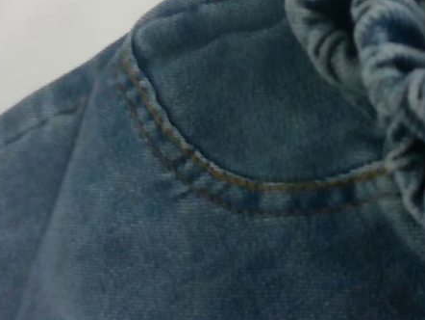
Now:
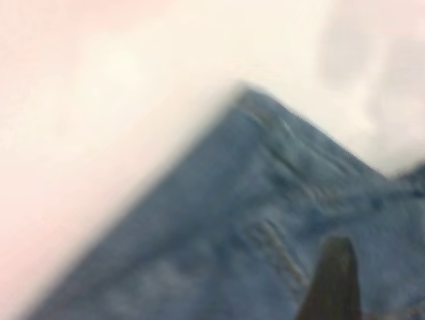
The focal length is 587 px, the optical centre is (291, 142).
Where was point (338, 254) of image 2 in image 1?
on the gripper
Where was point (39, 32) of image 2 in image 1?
out of view
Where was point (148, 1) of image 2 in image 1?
out of view
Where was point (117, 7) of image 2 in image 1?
out of view
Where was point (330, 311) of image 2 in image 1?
on the gripper
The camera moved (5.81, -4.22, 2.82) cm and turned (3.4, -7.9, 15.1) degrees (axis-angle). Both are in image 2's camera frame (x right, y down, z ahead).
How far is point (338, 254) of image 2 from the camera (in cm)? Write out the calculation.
In image 1: it moves with the camera, so can't triangulate
Depth by eye ≈ 11.5 cm
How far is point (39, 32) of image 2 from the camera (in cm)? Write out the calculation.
In image 1: out of view, so can't triangulate
Depth by eye ≈ 33.2 cm
